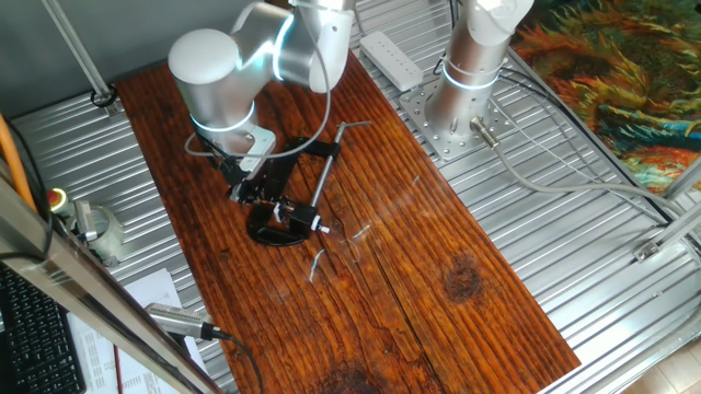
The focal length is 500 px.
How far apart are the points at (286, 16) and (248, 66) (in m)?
0.10
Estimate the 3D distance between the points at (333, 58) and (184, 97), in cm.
22.2
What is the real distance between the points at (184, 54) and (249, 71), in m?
0.10
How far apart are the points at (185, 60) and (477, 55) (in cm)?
61.5
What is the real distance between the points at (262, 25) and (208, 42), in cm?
10.6
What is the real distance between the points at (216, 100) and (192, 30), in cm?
9.9
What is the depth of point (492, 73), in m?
1.09
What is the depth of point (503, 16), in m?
0.94
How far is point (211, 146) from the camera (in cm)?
82.5
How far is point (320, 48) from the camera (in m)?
0.72
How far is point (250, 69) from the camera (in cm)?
72.4
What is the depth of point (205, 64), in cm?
65.3
